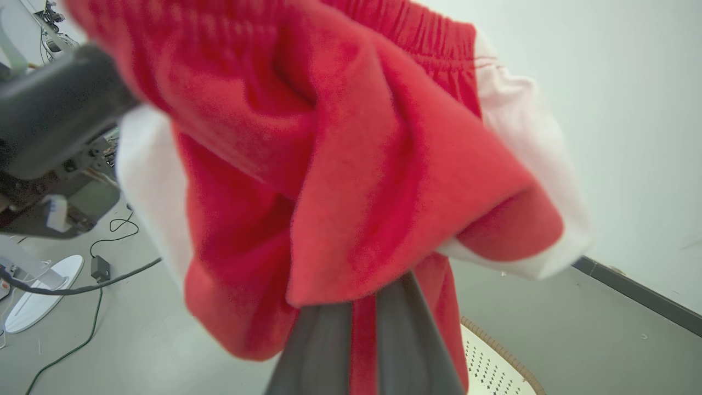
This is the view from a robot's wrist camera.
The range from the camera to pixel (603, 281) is 51.0 centimetres.
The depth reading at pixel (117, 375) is 61.8 centimetres.
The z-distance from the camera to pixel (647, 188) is 37.0 centimetres.
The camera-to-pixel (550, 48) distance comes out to 39.7 centimetres.
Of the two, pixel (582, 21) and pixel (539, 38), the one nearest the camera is pixel (582, 21).
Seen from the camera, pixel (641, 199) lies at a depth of 38.5 centimetres.
